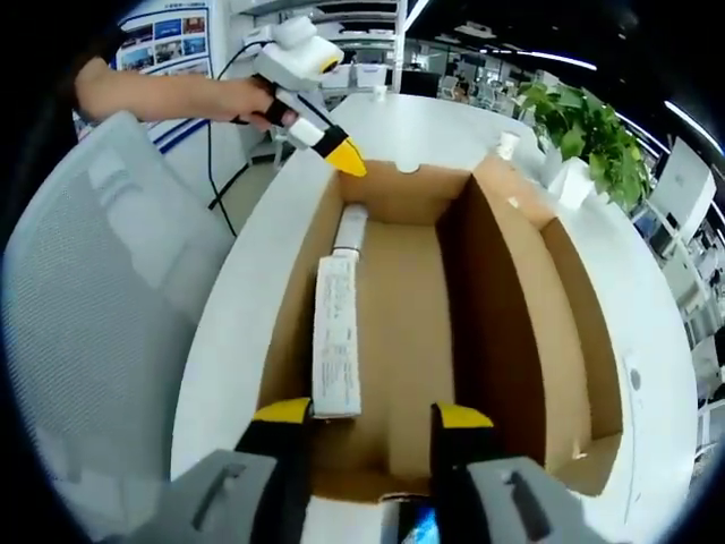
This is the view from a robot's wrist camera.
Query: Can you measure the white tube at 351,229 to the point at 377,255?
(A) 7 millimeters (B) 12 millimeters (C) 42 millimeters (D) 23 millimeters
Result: C
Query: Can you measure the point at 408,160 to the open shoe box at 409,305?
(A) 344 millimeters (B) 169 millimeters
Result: A
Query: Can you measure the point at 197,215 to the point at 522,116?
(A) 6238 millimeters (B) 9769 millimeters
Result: A
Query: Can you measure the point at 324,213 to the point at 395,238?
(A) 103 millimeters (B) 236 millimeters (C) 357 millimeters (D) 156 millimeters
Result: A
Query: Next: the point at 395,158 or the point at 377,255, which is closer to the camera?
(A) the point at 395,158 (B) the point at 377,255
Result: B
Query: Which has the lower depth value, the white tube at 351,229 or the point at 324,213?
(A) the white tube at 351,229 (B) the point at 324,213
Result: B
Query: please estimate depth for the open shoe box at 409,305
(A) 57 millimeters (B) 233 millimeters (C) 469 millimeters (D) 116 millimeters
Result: B
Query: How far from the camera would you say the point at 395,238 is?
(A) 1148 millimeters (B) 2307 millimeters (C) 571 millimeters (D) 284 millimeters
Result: D
